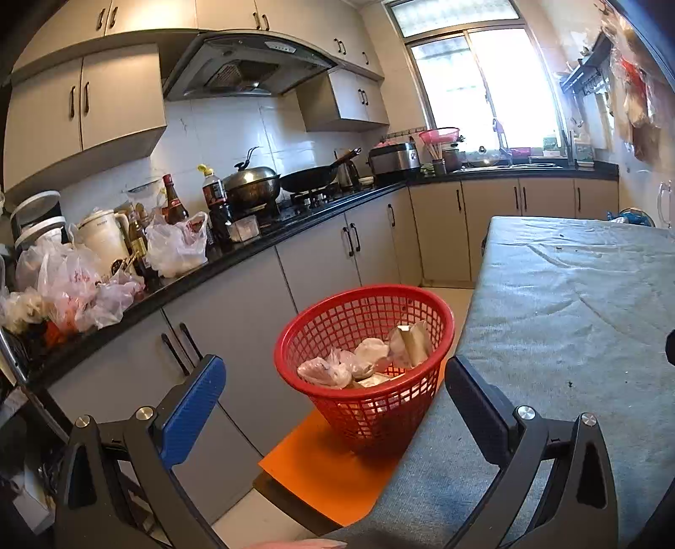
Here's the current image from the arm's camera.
**Question:** Find the distance between the point at (x=429, y=229) and the camera. (Unit: inches) Just the number.
**Answer:** 63.7

**Question:** Work out how far the point at (x=250, y=257) is from the camera's viewpoint. (Unit: inches) Just the number.
**Answer:** 28.1

**Question:** Looking at this photo, what's the depth of the point at (x=280, y=392) (inches)? Just the number.
**Answer:** 32.0

**Question:** Ranking the point at (x=260, y=335) and the point at (x=302, y=106) by distance from the camera, which comes out farther?
**Answer:** point at (x=302, y=106)

**Question:** Out of the point at (x=360, y=331) and the point at (x=502, y=158), which is closer in?
**Answer:** point at (x=360, y=331)

**Question:** I'd like to know the distance between the point at (x=280, y=392) and the point at (x=360, y=331). (Unit: inches) Just the number.
**Answer:** 22.0

